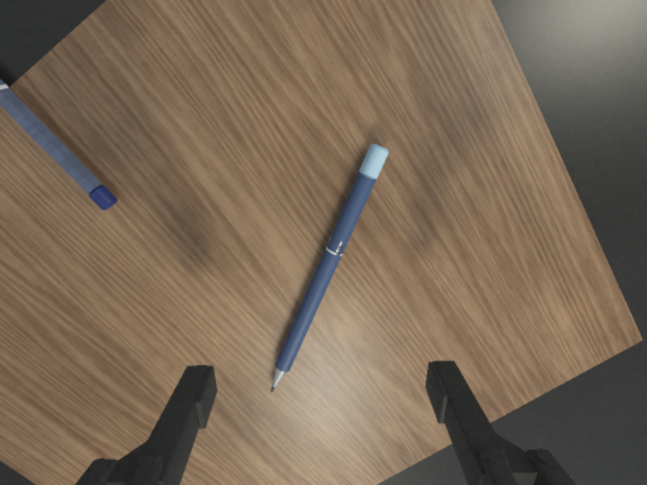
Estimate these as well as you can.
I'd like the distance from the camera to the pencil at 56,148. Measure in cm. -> About 15.3 cm.
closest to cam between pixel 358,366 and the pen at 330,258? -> Should be the pen at 330,258.
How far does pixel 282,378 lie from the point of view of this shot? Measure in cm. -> 20.1 cm or so.
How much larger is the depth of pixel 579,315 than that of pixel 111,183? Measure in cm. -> 3.9 cm behind.
